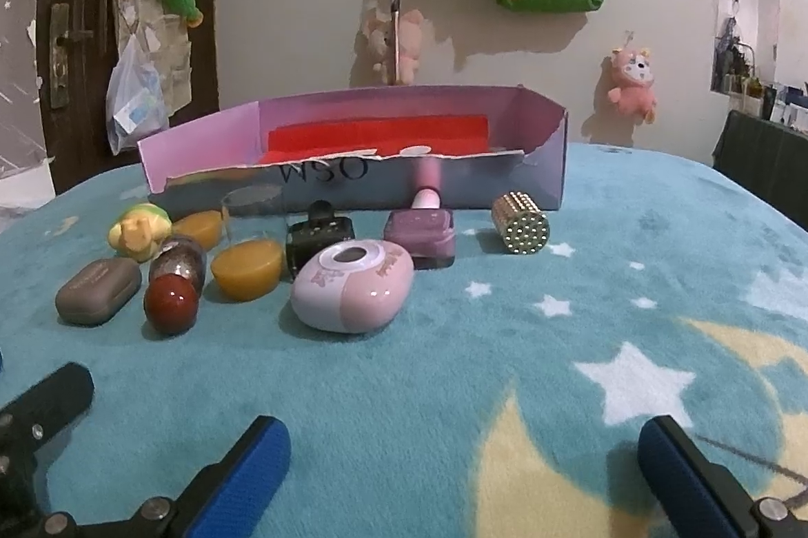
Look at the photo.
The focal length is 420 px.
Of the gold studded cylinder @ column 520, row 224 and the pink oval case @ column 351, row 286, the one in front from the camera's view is the pink oval case.
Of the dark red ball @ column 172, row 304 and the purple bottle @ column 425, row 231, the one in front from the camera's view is the dark red ball.
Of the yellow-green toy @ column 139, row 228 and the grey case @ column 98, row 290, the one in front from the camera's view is the grey case.
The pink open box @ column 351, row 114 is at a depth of 43.3 centimetres.
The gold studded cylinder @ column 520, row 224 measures 2.5 centimetres across.
